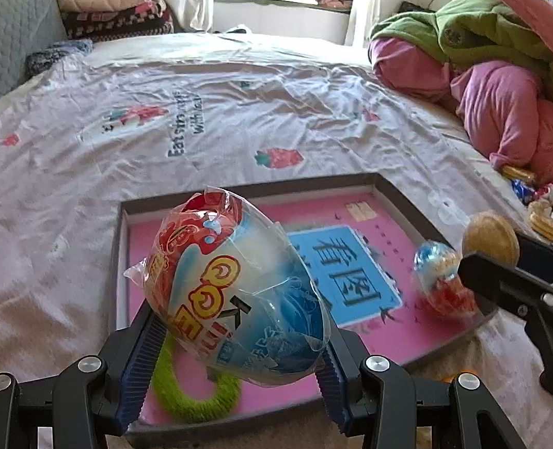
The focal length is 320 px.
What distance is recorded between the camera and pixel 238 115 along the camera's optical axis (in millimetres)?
538

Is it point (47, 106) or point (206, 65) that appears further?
point (206, 65)

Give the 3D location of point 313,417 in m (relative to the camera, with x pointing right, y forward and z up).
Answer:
(0.028, 0.184, -0.128)

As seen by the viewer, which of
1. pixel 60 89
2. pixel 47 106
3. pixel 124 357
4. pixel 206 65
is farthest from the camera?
pixel 206 65

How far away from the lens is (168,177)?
0.38m

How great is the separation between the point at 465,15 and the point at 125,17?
1618mm

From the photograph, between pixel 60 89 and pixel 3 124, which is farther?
pixel 60 89

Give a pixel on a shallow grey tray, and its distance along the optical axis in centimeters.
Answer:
(268, 189), 34.6 centimeters

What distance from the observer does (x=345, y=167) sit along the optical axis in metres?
0.45

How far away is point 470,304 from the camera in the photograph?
0.758 ft

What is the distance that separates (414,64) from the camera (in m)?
0.81

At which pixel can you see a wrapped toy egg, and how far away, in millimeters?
(237, 294), 82 millimeters

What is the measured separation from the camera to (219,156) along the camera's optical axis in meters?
0.43

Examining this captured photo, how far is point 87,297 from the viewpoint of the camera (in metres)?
0.23

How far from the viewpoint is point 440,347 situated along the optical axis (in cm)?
19.6

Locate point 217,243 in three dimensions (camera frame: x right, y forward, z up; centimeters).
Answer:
(-1.6, 8.8, -0.5)

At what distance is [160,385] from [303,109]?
0.55 m

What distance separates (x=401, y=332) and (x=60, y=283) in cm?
29.5

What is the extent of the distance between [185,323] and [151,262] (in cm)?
2.3

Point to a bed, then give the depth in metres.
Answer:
[36, 186], 0.317 metres
